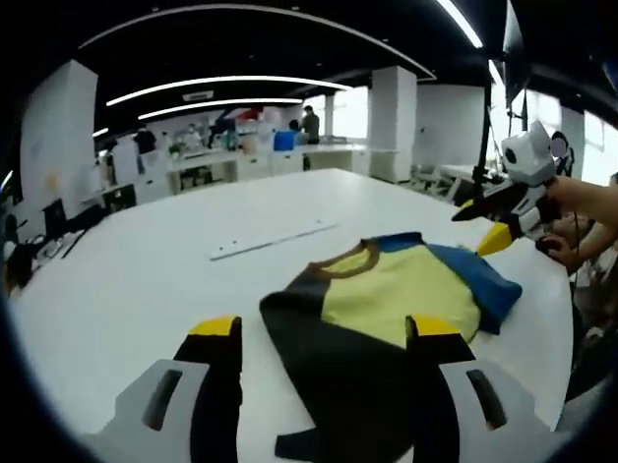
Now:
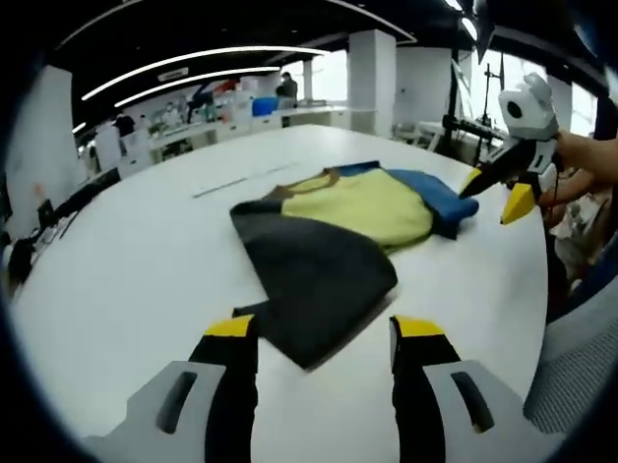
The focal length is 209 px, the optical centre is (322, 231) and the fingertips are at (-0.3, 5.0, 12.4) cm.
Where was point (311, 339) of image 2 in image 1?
out of view
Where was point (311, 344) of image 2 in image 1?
out of view
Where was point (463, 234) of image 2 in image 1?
[506, 325]
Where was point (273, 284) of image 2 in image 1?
[318, 411]
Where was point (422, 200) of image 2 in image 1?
[471, 291]
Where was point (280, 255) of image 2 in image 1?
[329, 383]
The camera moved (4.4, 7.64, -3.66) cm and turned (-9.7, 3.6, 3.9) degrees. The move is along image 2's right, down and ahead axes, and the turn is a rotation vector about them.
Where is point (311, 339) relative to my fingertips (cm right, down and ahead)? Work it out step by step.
Same point in image 1: out of view, so can't triangulate
Estimated depth ≈ 14.0 cm
Right of the camera ≈ -0.8 cm
Down from the camera ≈ 8.0 cm
Offset = (right, down, depth) - fingertips = (-0.8, 8.0, 14.0) - (-0.3, 5.0, 12.4) = (-0.5, 3.0, 1.6) cm
Between the fingers? no
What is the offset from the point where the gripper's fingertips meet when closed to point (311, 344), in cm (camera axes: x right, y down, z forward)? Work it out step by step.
Same point in image 1: out of view, so can't triangulate
Estimated depth ≈ 13.8 cm
Right of the camera ≈ -0.8 cm
Down from the camera ≈ 8.3 cm
Offset = (right, down, depth) - fingertips = (-0.8, 8.3, 13.8) - (-0.3, 5.0, 12.4) = (-0.5, 3.3, 1.4) cm
Between the fingers? no
